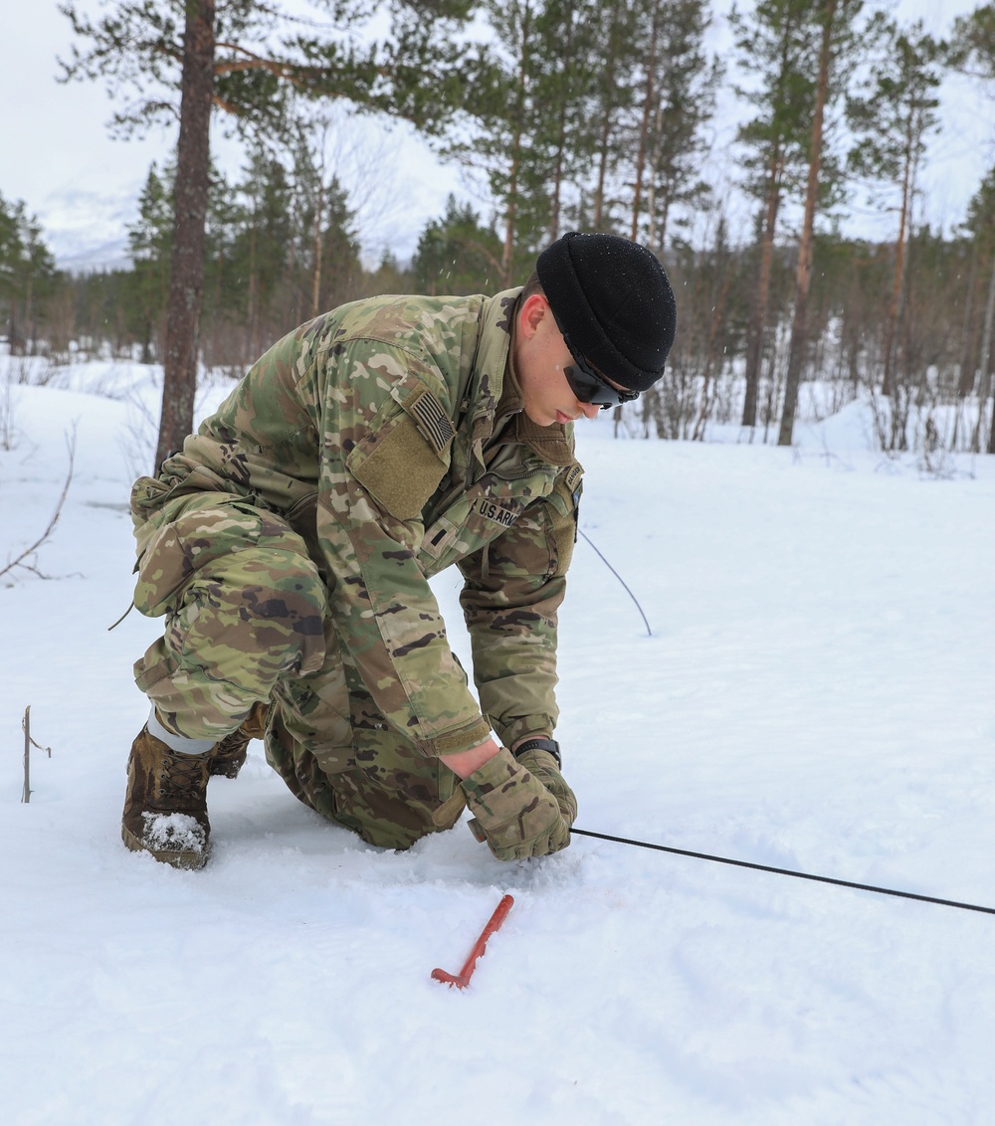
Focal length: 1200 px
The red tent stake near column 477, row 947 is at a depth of 1.47 meters.
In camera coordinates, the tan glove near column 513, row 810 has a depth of 1.61 meters.
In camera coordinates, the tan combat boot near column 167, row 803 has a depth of 1.74 meters.
